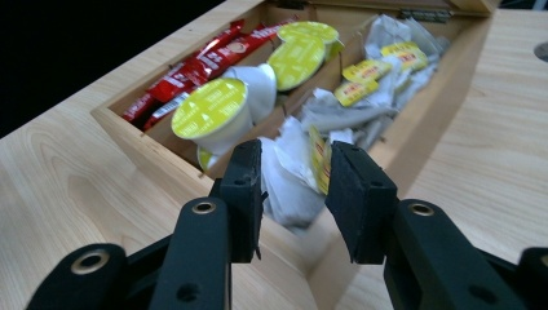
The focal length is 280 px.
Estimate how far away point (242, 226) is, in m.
0.077
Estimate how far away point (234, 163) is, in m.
0.088
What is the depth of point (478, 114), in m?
0.239
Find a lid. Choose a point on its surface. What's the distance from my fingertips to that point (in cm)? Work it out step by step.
Where the fingertips would meet: pixel (295, 171), depth ≈ 11.2 cm
Lid: pixel (213, 103), depth ≈ 17.5 cm
Ahead = object depth − fingertip depth = 17.5 − 11.2 = 6.3 cm
Right of the fingertips ≈ -4.6 cm
Down from the fingertips ≈ -3.8 cm
Straight-line distance = √(ahead² + right² + down²) = √(6.3² + (-4.6)² + (-3.8)²) = 8.7 cm
